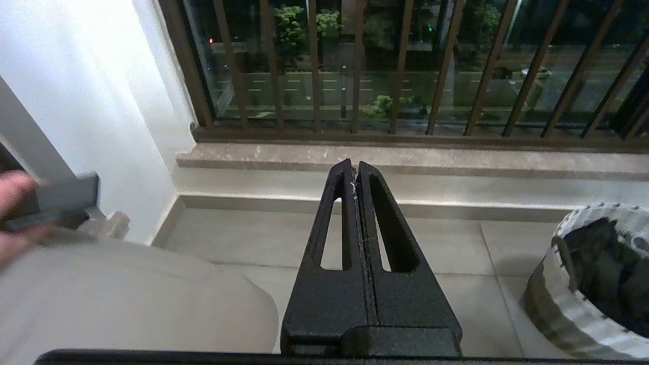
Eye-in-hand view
> how far apart the surface at 431,183 and the surface at 389,162
Report lengths in mm. A rough figure will do.
194 mm
> how far apart the surface at 188,212 and the surface at 95,277
Report lengths in mm. A rough figure will do.
1027 mm
> how far apart the surface at 531,258 and the surface at 491,47
Report lengths in mm. A rough figure will do.
712 mm
> How far away does the surface at 188,212 sit from the point where this was shot? Report lengths in mm. A rough figure will do.
1319 mm
